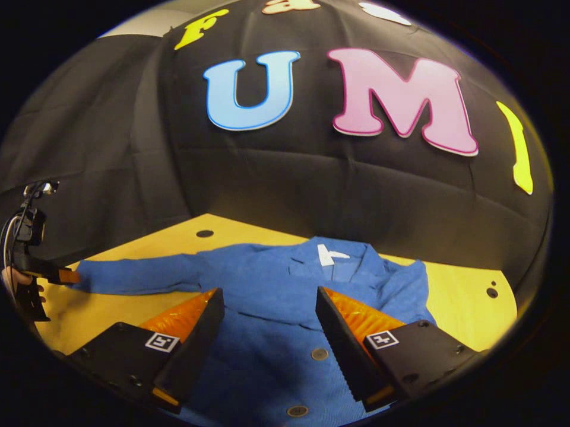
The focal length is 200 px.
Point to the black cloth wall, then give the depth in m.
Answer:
(303, 189), 0.488 m

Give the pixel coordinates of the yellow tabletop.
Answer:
(468,308)

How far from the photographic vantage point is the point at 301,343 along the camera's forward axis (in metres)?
0.203

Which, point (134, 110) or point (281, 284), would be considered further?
point (134, 110)

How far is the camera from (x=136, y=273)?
0.285 m

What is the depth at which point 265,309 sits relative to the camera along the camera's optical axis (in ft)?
0.863

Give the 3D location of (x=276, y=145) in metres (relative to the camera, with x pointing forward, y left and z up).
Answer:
(0.466, 0.020, 0.202)

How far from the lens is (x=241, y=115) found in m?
0.457

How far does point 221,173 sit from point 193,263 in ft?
1.138

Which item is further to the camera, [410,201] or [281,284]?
[410,201]

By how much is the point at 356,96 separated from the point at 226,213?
1.894 feet

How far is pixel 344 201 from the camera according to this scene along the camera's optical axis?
45.6 centimetres

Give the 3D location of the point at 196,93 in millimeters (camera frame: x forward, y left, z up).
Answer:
(466, 289, 473)

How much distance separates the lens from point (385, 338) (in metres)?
0.061

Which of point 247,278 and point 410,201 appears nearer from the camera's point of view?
point 247,278

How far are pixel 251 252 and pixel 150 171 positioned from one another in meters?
0.577

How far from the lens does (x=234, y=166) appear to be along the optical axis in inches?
21.46

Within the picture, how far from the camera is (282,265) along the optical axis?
390mm

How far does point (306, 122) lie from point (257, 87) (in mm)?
189
